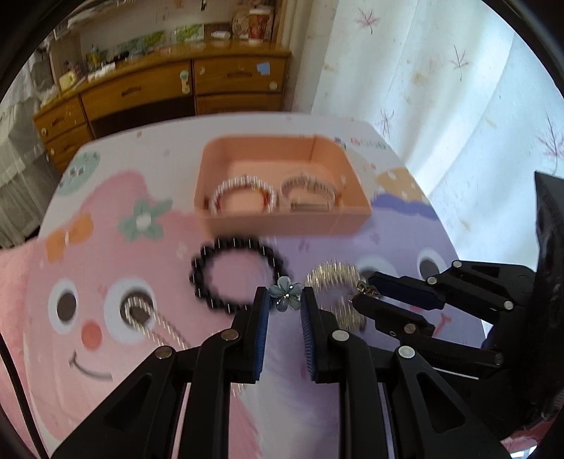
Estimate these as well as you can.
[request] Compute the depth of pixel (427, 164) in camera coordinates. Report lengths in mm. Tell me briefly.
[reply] About 301 mm from the camera.
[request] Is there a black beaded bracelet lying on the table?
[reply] Yes, there is.
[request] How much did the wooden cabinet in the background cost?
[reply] The photo doesn't show what the cabinet cost, so I can't tell.
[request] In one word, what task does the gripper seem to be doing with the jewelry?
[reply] Sorting
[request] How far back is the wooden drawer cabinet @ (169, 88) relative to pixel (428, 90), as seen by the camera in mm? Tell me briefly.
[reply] Looks like 340 mm.
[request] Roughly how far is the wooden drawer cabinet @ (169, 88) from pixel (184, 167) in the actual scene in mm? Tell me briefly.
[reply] About 598 mm.
